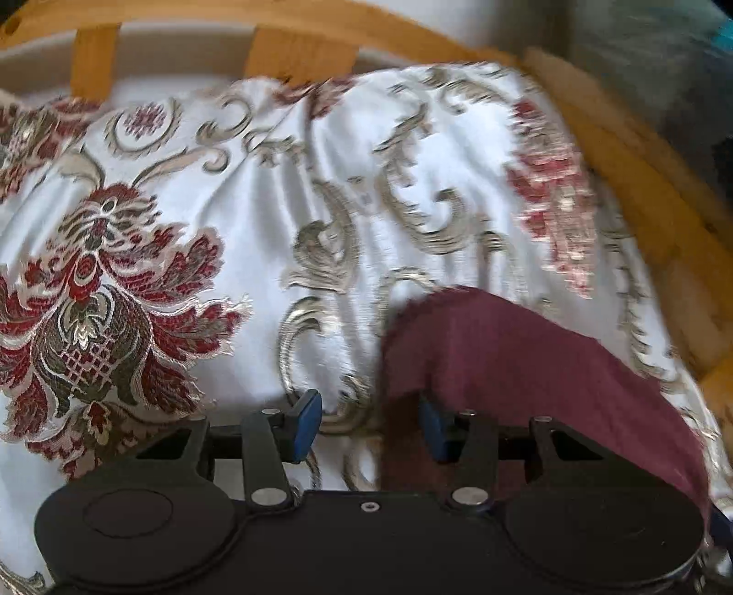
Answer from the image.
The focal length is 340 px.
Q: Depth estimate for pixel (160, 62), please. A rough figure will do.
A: 22 centimeters
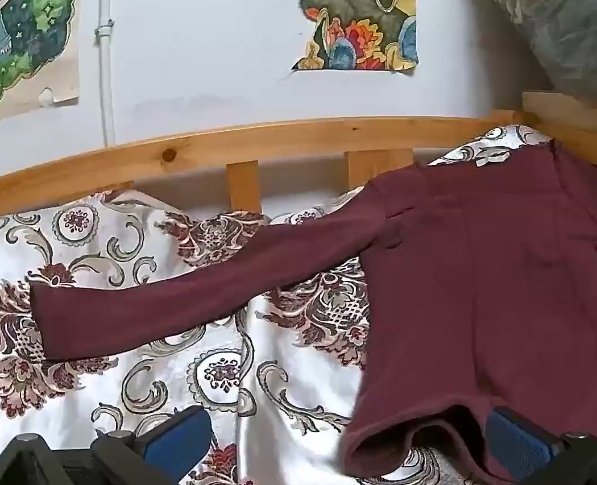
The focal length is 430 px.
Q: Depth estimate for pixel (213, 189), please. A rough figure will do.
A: 64 centimeters
